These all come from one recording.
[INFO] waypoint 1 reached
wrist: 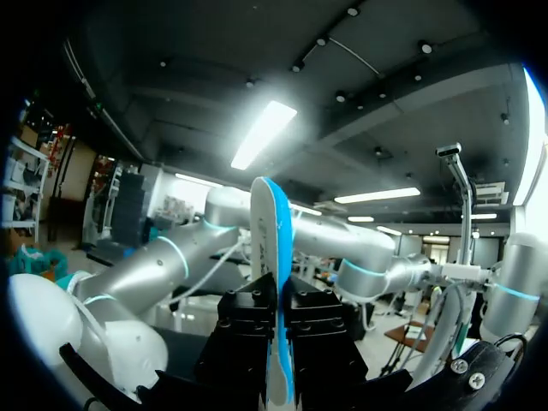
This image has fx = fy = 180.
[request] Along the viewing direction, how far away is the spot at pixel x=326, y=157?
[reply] 318 cm
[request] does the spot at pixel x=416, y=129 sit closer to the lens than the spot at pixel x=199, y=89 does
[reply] Yes
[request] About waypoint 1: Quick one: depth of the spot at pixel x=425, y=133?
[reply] 175 cm
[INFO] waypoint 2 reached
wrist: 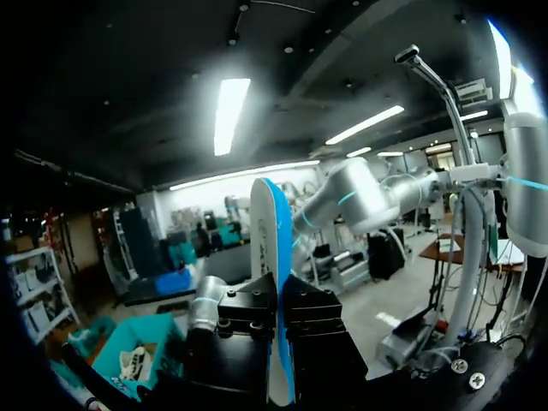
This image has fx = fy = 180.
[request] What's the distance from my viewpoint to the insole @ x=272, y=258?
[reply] 11 cm
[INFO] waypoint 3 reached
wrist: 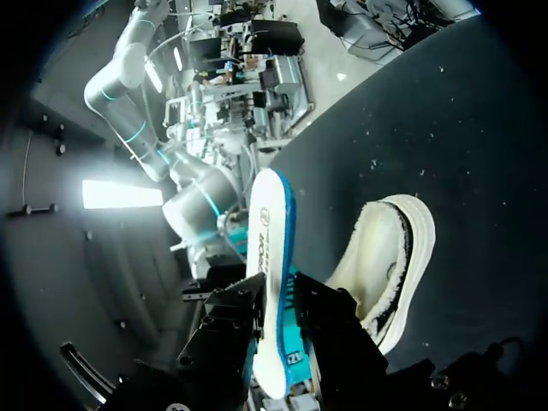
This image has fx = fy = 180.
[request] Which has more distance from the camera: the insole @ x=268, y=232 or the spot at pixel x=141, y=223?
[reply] The spot at pixel x=141, y=223
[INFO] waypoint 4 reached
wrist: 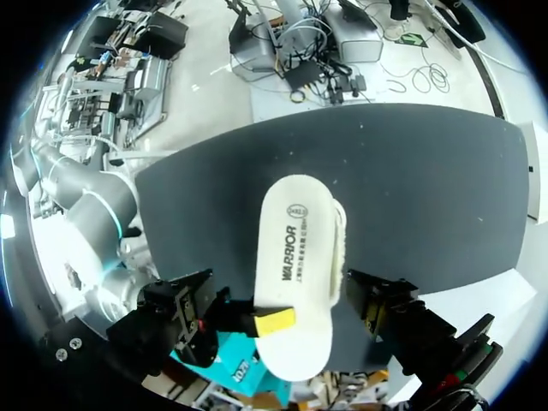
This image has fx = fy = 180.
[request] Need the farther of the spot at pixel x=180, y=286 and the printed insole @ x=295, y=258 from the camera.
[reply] The printed insole @ x=295, y=258
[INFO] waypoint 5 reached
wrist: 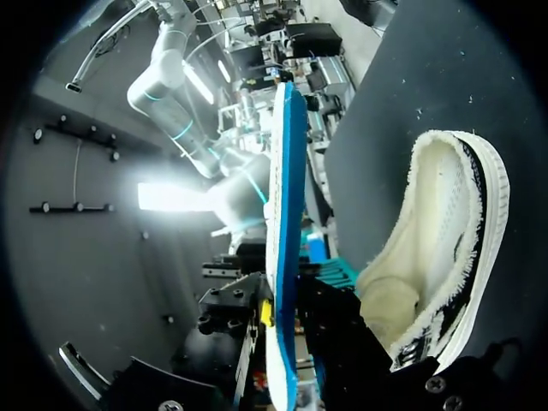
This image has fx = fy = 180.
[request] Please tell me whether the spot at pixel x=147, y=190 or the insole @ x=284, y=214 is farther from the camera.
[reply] The spot at pixel x=147, y=190
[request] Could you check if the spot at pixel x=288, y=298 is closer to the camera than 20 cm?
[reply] Yes
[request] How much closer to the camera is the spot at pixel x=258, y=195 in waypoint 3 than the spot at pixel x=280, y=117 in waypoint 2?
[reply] 309 cm
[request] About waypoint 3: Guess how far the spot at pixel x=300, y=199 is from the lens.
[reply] 46 cm
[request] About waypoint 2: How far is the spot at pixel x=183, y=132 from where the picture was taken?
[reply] 295 cm
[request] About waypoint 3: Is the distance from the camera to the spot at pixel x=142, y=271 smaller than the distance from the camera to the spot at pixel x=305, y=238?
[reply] No
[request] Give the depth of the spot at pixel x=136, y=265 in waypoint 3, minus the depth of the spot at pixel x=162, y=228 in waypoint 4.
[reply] 205 cm
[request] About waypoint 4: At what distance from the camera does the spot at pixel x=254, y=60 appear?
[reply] 67 cm
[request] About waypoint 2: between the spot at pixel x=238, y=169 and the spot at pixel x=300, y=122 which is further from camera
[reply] The spot at pixel x=238, y=169
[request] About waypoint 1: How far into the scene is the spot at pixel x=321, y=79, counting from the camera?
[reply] 168 cm
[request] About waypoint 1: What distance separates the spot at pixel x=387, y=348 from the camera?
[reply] 143 cm
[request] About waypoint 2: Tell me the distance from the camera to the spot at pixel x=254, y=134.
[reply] 367 cm
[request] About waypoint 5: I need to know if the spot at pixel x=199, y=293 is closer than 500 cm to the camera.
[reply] Yes
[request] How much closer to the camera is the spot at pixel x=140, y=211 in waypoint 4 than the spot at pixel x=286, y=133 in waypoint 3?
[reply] 186 cm
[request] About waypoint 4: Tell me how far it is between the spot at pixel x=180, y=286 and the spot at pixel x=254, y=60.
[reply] 99 cm
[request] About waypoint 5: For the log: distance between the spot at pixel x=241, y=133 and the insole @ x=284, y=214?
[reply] 148 cm
